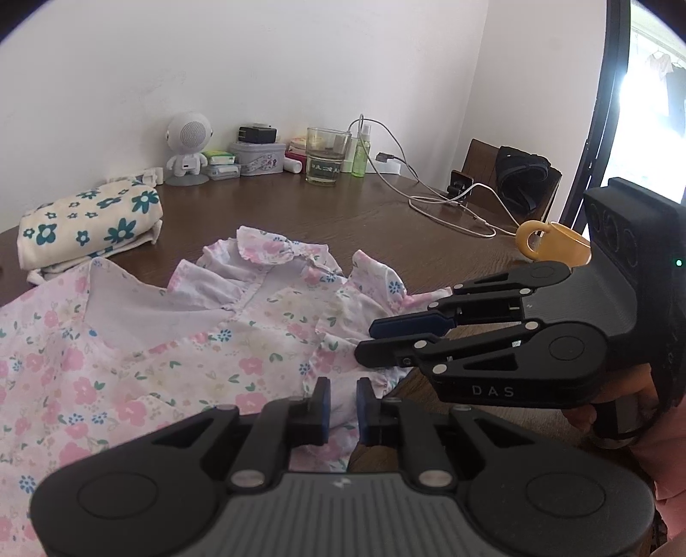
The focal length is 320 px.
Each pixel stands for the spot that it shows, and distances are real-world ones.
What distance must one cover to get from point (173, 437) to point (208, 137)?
1.805ft

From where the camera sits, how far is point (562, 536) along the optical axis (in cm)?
3.5

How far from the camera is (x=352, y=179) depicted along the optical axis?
0.665 meters

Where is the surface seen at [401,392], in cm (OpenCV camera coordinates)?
(3.6, 5.2, 19.5)

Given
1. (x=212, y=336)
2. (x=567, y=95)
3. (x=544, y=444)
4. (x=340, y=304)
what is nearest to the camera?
(x=544, y=444)

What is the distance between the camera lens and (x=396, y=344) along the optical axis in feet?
0.605

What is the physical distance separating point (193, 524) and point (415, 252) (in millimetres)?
376

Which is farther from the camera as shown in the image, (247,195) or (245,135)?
(245,135)

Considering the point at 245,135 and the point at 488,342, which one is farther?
the point at 245,135

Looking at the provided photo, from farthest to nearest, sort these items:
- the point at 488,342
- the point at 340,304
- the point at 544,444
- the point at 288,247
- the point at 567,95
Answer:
the point at 567,95 > the point at 288,247 > the point at 340,304 > the point at 488,342 > the point at 544,444

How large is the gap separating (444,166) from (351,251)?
1.228 meters

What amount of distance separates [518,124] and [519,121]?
0.018m

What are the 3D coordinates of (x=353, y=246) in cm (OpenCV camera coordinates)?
(1.2, -7.4, 36.3)

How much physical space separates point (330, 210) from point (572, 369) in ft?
1.329

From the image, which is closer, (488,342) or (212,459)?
(212,459)

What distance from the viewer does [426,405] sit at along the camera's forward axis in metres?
0.187

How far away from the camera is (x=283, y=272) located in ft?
0.895

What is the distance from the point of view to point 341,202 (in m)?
0.500

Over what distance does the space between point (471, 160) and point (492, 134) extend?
0.268 m

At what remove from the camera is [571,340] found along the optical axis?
0.392ft

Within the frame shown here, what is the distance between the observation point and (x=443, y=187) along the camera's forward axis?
4.622ft

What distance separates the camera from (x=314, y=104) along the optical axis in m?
0.659

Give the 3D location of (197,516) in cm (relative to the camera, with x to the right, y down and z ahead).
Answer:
(-2.6, 3.7, 4.5)
